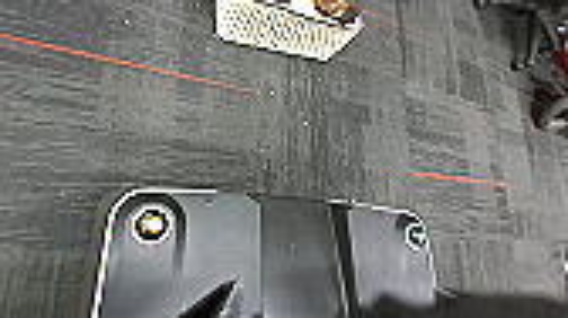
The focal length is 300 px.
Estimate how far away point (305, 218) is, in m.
0.622
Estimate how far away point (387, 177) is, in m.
1.070
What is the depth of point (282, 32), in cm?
84.9
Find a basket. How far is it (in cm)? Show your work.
Position in the image: (282, 28)
Opposite edges: (218, 30), (360, 30)
Size in the image = 360 − 218 = 142 px
Actual size ≈ 40.5 cm
Distance = focal length × actual size ÷ size in the image = 300 × 40.5 ÷ 142 = 85.6 cm
